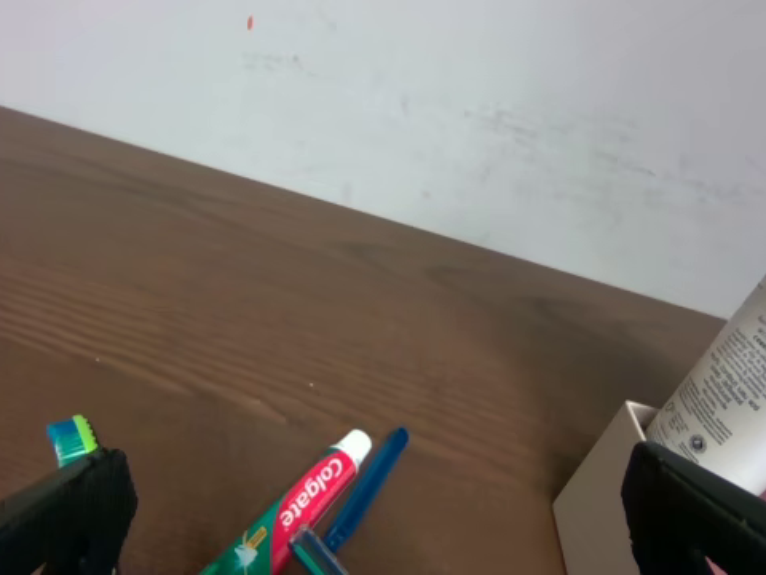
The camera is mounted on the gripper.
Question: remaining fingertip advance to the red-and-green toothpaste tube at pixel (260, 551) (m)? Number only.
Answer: 0.087

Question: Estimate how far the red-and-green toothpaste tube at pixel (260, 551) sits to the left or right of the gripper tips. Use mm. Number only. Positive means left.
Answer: +47

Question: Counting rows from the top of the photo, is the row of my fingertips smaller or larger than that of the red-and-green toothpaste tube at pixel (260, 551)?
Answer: smaller

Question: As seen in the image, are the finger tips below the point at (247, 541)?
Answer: no

